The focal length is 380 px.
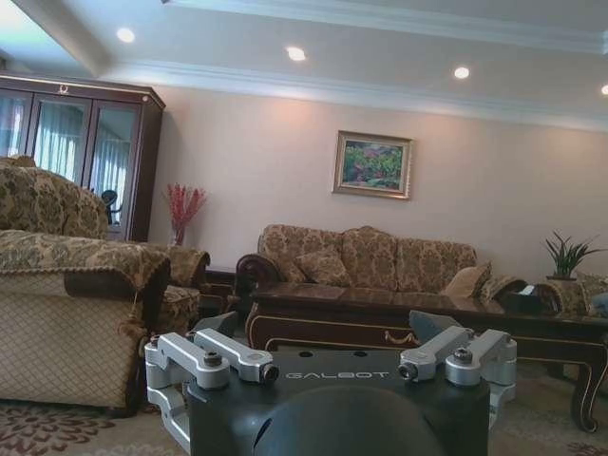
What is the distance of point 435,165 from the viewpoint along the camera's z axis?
3.98 metres

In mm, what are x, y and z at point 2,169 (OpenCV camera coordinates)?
(-1243, -264, 1514)

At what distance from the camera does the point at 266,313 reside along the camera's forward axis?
1.70 metres

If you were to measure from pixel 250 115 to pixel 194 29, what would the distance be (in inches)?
37.31

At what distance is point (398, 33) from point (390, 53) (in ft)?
1.03

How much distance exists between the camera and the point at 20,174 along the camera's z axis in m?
1.62

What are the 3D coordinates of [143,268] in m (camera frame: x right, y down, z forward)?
(-0.603, 0.127, 1.385)

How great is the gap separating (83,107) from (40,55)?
0.69 meters

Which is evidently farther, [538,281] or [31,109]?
[538,281]

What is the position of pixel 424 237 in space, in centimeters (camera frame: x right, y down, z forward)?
(123.0, 3.1, 392.2)

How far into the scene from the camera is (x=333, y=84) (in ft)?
12.90

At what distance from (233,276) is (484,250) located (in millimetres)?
2650

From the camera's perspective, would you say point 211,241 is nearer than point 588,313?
No

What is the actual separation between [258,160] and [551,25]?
2.75 meters

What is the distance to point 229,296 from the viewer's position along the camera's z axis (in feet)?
9.59

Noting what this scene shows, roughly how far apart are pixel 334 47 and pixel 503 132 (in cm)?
208.8

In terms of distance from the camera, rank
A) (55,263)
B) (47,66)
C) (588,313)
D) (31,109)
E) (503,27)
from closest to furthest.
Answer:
1. (55,263)
2. (588,313)
3. (503,27)
4. (31,109)
5. (47,66)

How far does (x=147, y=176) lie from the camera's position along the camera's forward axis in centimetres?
362.3

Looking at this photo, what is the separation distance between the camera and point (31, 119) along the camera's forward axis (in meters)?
3.37

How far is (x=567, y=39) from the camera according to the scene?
300.5cm

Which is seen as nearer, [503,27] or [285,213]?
[503,27]

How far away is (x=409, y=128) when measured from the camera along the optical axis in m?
3.99

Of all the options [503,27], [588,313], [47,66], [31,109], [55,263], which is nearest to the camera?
[55,263]
